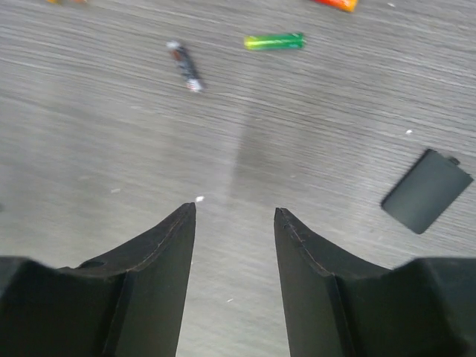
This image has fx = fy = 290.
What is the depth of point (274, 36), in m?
0.21
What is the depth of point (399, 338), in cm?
4.1
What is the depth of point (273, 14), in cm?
21.8
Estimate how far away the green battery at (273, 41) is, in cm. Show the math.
True size ≈ 4.4 cm
Edges: (244, 42), (305, 40)
Size in the image = sqrt((305 - 244)^2 + (42 - 40)^2) = 61 px
Depth = focal length * true size / size in the image = 290 * 4.4 / 61 = 20.9 cm
